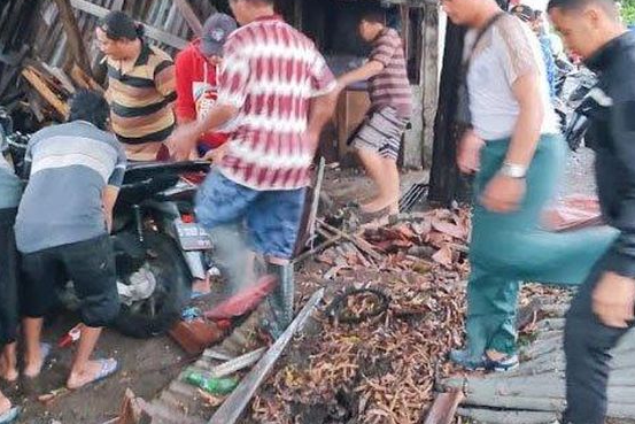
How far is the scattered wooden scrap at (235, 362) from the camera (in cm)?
390.8
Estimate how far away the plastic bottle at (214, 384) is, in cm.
383.7
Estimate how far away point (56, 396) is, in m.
4.078
